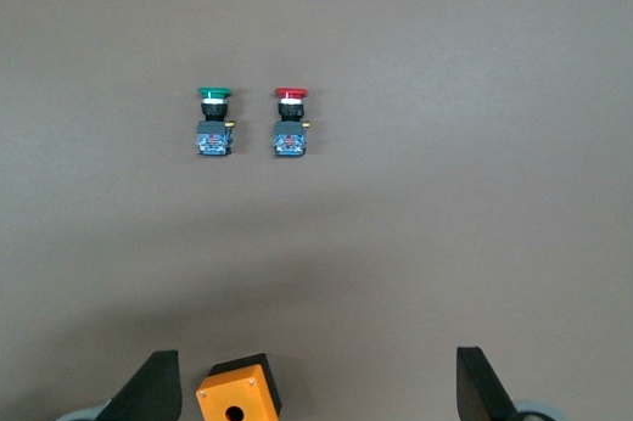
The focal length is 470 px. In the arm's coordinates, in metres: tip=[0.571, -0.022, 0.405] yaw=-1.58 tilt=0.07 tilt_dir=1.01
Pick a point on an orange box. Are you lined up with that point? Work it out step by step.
Orange box: pixel (239, 403)
Spot straight below the gripper: (357, 206)
Offset right in the picture: about -0.137 m
Offset up in the picture: about -0.219 m
Picture right, in the arm's axes = (cos(yaw), sin(yaw)) = (cos(-1.58), sin(-1.58)) = (-0.009, -1.000)
Picture up, in the arm's axes = (-sin(yaw), cos(yaw)) = (1.000, -0.009)
Move = offset right * picture right + offset up * picture up = -0.137 * (-0.009, -1.000) + (-0.219) * (1.000, -0.009) = (-0.218, 0.139) m
New position = tip + move = (0.571, -0.022) + (-0.218, 0.139) = (0.353, 0.117) m
Length of the move = sqrt((-0.218)^2 + 0.139^2) = 0.259 m
Lined up (within 0.02 m)? 0.259 >= 0.02, so no
